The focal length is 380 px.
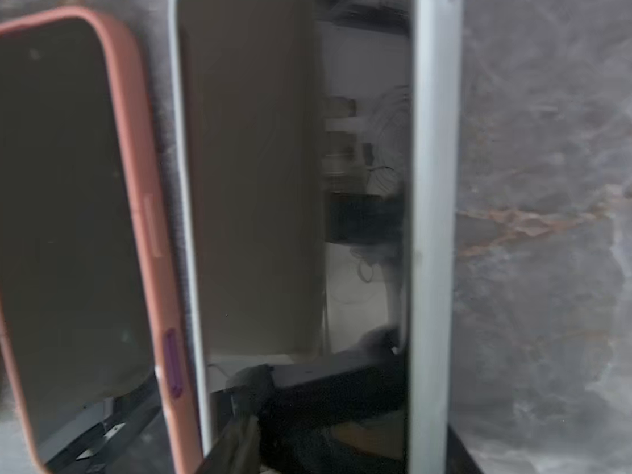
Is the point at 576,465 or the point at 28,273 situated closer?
the point at 576,465

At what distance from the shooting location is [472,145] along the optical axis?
0.09 metres

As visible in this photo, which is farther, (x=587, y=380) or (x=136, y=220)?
(x=136, y=220)

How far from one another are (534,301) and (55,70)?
0.465 ft

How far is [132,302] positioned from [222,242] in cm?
4.0

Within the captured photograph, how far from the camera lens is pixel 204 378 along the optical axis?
0.12m

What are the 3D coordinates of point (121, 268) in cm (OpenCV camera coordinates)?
(-6.0, 0.9, 12.2)

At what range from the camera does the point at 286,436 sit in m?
0.10

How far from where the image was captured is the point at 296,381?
0.317 ft

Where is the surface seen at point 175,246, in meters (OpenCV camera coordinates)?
(-0.043, 0.003, 0.121)

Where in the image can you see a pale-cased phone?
(306,140)

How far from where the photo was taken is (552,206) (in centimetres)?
8.3

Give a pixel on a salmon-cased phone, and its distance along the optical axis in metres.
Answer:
[51,228], 0.128 metres

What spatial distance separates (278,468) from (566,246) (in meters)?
0.08

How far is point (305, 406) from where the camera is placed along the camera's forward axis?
94mm

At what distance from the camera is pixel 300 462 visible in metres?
0.10

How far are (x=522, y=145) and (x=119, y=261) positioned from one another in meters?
0.12

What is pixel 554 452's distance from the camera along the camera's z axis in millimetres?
95

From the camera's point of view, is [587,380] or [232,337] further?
[232,337]
